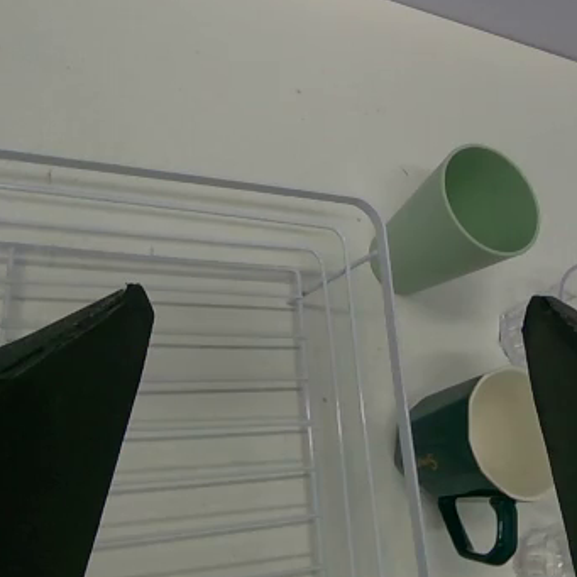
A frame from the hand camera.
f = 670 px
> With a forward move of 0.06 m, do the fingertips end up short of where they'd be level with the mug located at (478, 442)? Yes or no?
yes
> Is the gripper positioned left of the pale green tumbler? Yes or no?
yes
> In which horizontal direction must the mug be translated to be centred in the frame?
left
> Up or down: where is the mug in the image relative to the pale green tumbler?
down
